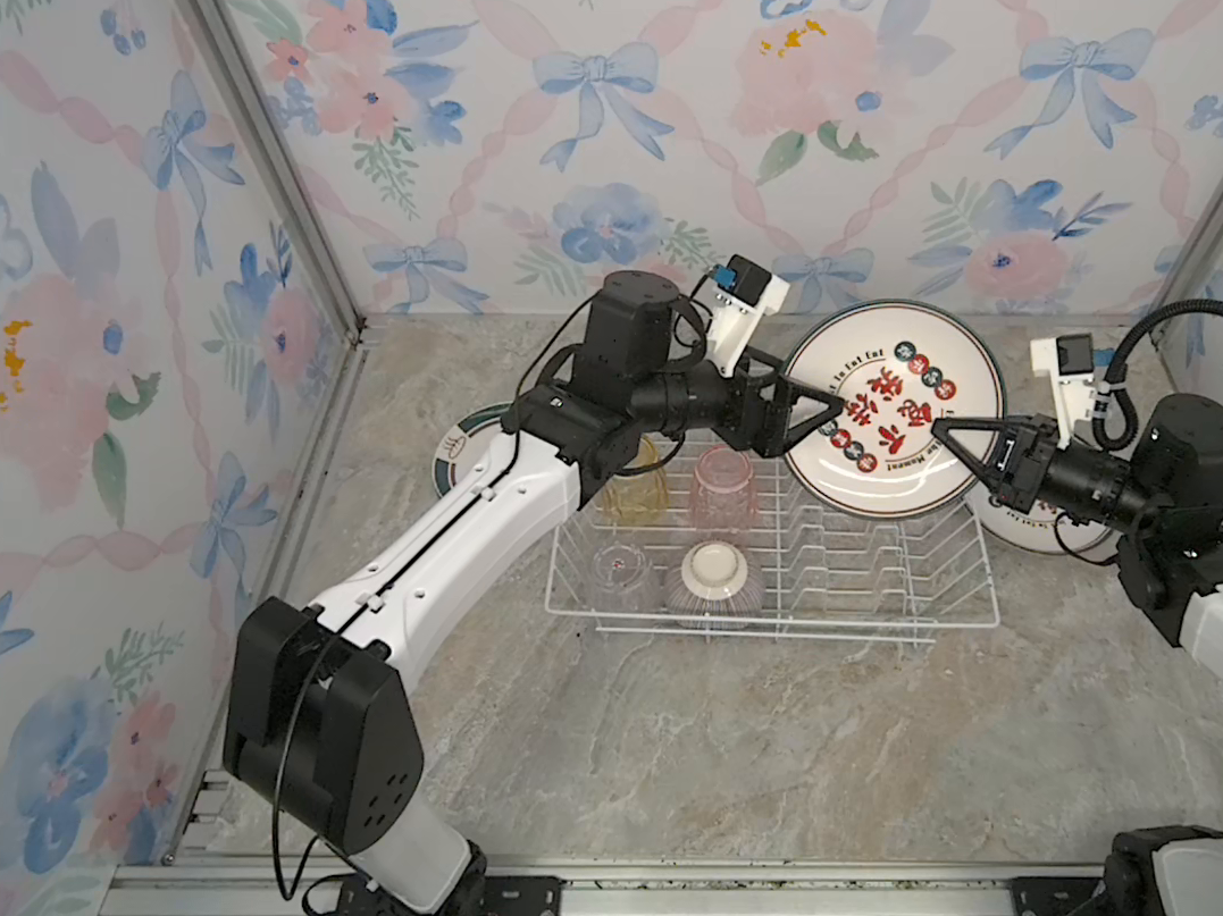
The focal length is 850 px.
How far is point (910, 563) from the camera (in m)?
0.97
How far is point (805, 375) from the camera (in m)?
0.74
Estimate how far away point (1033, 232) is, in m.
1.16
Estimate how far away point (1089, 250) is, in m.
1.18
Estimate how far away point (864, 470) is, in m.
0.77
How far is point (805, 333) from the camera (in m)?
0.72
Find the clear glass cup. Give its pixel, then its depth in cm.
(618, 565), 86.1 cm
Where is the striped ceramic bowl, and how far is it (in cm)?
(714, 571), 89.3 cm
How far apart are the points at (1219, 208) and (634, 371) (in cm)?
88.7
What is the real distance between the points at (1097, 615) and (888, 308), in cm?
48.4
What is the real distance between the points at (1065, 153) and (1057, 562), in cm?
50.4
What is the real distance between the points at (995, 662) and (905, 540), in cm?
16.0
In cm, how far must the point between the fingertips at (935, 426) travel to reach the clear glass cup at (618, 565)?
34.4
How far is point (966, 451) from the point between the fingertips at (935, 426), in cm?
3.5
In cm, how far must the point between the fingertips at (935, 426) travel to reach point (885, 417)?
4.6
